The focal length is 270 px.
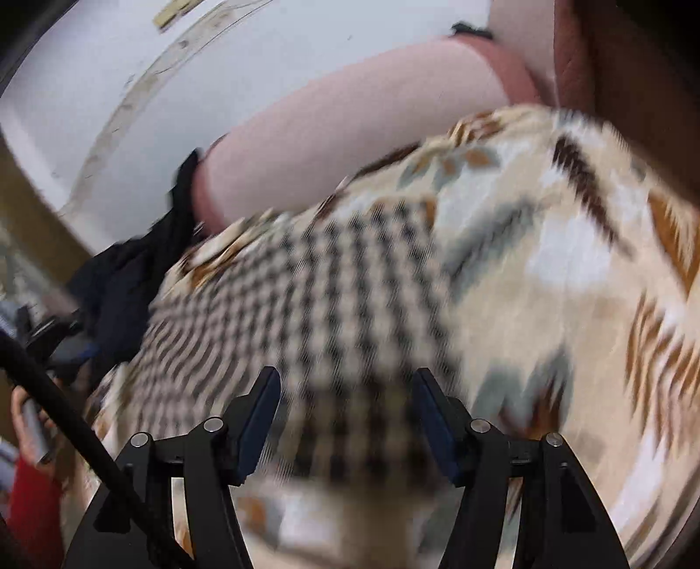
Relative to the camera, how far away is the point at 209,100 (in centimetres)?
54.9

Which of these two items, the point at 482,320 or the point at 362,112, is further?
the point at 362,112

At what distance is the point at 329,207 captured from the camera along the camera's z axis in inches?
17.76

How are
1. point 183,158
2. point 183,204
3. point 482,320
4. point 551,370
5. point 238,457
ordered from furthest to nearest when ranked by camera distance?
point 183,158, point 183,204, point 482,320, point 551,370, point 238,457

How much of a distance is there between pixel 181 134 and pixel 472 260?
89.5cm

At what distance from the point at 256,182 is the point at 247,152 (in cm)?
7.2

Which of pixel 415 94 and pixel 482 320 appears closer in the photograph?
pixel 482 320

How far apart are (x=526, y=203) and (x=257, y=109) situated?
720 mm

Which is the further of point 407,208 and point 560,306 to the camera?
point 407,208

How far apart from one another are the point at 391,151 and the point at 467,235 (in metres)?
0.257

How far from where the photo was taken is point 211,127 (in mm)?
615

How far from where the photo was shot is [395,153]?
16.56 inches

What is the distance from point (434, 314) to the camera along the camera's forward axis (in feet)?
0.783

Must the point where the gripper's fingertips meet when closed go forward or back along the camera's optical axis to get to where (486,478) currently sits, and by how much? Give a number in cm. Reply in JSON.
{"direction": "back", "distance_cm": 7.7}

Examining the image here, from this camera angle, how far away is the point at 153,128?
1.884ft

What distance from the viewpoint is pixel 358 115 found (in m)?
0.401

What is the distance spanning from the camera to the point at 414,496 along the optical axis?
0.469 feet

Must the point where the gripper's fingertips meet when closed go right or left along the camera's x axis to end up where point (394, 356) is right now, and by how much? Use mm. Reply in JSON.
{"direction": "right", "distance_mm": 39}

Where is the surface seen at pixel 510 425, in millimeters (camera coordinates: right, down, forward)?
(118, 90, 153)

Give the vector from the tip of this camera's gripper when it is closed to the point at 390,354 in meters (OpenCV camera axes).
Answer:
(0.036, 0.009, 0.095)

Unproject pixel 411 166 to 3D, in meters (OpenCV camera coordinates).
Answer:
(0.105, -0.220, 0.392)

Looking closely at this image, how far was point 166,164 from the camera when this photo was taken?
687mm

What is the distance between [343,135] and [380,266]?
0.972 ft

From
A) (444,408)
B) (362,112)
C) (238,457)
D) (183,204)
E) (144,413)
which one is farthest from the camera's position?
(183,204)

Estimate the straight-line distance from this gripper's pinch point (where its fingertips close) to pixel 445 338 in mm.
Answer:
124

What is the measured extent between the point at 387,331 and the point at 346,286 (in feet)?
0.251

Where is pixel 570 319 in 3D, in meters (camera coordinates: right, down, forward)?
(0.182, 0.015, 0.162)
